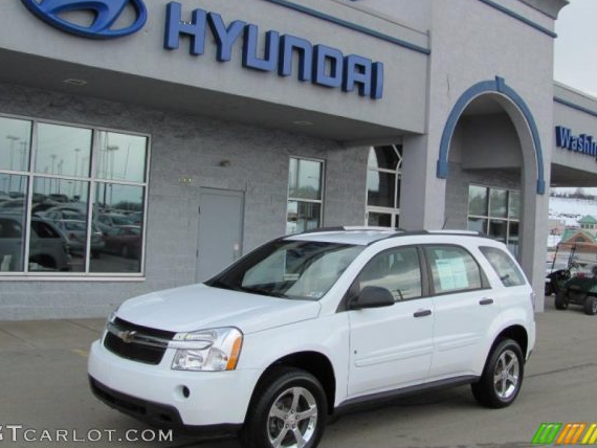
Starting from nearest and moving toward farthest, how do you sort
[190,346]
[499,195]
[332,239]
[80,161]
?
[190,346]
[332,239]
[80,161]
[499,195]

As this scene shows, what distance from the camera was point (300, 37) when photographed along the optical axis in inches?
459

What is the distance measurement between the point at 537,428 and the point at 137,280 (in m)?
7.83

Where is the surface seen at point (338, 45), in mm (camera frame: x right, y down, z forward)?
(720, -3186, 12339)

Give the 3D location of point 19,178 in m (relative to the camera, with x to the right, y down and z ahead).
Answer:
(-4.44, -0.73, 11.07)

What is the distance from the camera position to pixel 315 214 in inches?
610

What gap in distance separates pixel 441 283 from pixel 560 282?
44.5 feet

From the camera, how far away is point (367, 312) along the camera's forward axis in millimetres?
5799

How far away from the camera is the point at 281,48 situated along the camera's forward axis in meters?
11.4

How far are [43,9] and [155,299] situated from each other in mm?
4935

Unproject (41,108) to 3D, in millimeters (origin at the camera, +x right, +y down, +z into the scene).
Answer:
(-4147, -1867, 11202)

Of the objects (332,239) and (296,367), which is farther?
(332,239)

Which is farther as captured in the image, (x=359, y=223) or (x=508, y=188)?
(x=508, y=188)

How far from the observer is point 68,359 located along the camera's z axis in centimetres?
859

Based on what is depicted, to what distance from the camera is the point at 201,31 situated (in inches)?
404

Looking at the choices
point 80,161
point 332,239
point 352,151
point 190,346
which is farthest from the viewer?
point 352,151

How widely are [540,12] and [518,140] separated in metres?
3.14

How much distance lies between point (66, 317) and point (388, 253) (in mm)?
7072

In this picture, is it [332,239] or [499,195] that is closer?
[332,239]

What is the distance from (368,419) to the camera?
6.62 metres

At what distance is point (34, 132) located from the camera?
11.2 metres

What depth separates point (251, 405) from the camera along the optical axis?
197 inches

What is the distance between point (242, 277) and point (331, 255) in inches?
35.1
